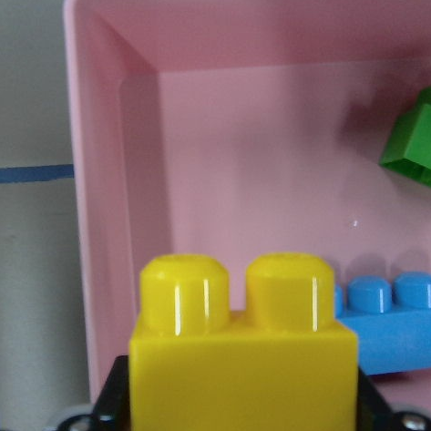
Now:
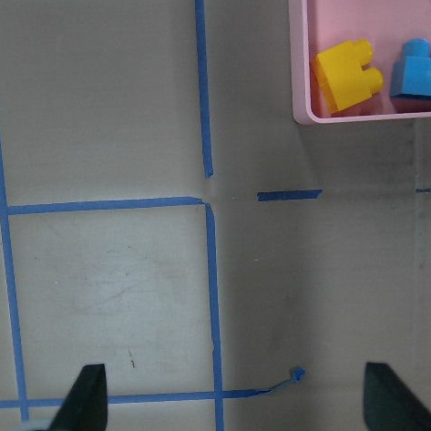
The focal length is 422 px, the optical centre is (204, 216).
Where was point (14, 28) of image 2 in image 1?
out of view
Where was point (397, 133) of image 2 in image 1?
hidden
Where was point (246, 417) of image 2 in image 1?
out of view
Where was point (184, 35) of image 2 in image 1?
out of view
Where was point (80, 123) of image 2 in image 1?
out of view
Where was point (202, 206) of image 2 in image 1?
out of view
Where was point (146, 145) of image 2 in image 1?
out of view
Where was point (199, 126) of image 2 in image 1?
out of view
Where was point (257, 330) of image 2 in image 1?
out of view
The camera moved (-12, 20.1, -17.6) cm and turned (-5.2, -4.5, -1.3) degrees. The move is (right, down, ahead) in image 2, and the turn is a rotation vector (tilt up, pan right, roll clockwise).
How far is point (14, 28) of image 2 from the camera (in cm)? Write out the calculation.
In image 1: out of view, so can't triangulate
Depth ≈ 46.8 cm
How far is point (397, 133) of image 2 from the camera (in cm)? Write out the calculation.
In image 1: hidden, so can't triangulate
Depth ≈ 47.8 cm
